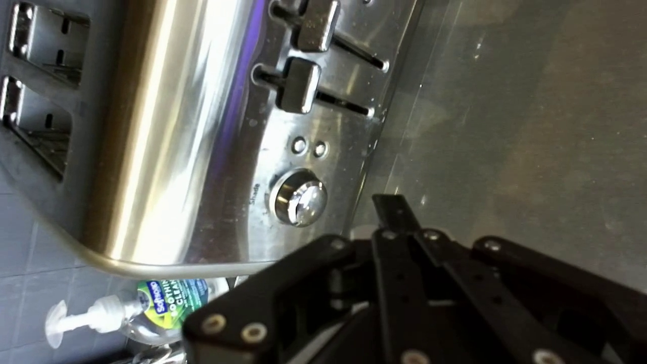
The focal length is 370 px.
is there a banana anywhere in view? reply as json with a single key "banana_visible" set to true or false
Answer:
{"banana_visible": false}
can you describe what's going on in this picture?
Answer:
a shiny metal toaster with dark levers and a round knob takes up much of the left and middle of the view, next to a plain greyish surface. a clear pump bottle of soap with a green and blue label is at the lower left, near some grey tiles. the black gripper reaches in from the bottom right.
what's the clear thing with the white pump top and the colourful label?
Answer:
a soap bottle
From the toaster at pixel [181, 132], how far is the soap bottle at pixel [166, 303]? A rough figure will do.
Answer:
25cm
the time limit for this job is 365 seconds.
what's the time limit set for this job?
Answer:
the time limit is 365 seconds.
